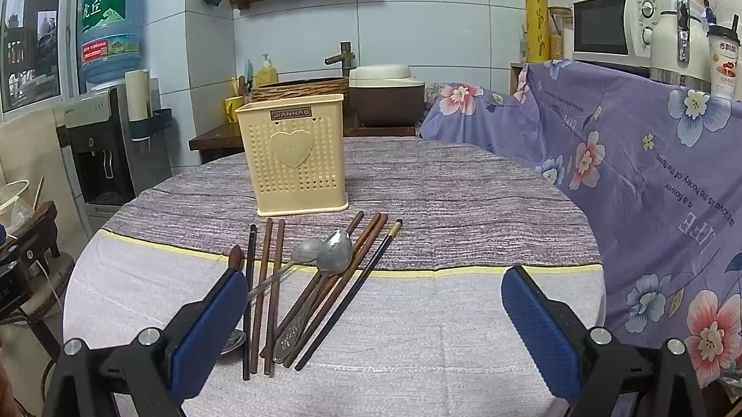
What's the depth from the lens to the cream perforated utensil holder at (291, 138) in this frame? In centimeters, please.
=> It's about 39.8 cm away.
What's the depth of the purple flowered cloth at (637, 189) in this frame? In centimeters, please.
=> It's about 50.3 cm away.
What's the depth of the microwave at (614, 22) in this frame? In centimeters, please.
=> It's about 64.4 cm away.
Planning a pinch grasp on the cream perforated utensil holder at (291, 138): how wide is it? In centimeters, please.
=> Looks like 13.2 cm.
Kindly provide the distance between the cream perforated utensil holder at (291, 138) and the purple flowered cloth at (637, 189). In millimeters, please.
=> Best guess: 684 mm.
